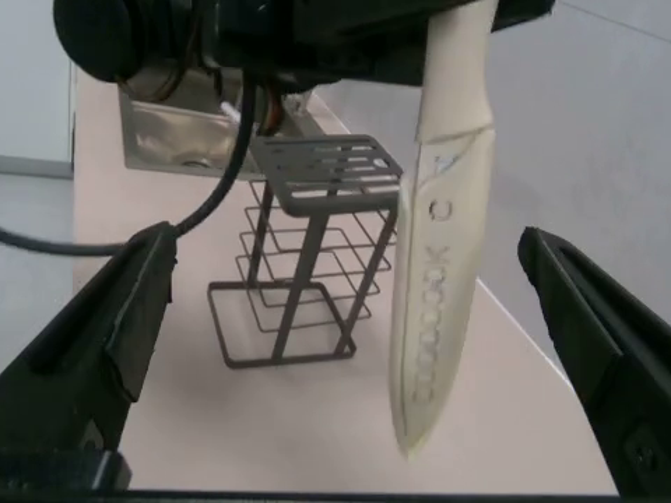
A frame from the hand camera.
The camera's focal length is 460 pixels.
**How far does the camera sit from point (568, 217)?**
25.2 inches

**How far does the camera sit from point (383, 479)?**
17.3 inches

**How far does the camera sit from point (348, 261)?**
28.5 inches

